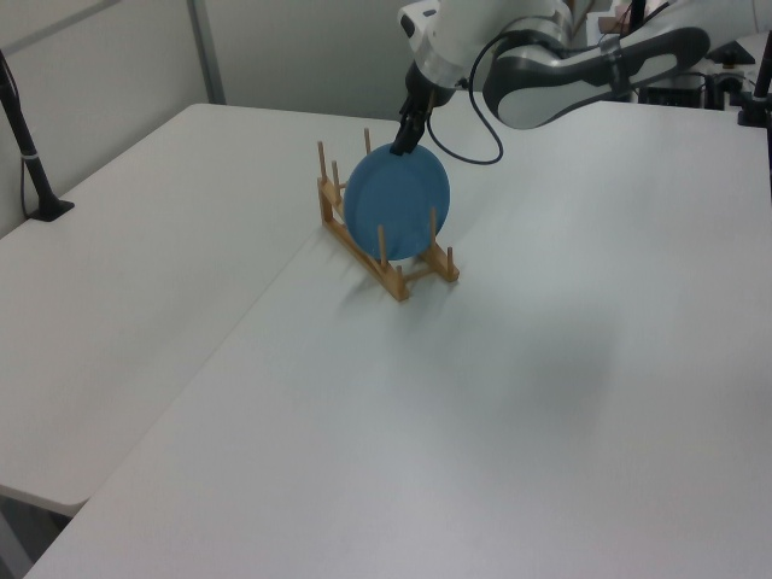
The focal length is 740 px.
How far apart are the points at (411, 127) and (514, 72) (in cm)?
22.2
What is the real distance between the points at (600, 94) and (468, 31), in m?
0.181
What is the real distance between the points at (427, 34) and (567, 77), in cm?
21.4
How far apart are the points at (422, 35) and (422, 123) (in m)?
0.151
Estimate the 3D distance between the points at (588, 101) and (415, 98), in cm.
26.7
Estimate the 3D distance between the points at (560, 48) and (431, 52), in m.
0.170
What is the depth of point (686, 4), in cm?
80.7
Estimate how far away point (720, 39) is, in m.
0.826
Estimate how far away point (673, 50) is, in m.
0.819
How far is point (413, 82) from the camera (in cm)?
104.5
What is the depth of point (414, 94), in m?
1.055
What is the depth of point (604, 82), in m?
0.860
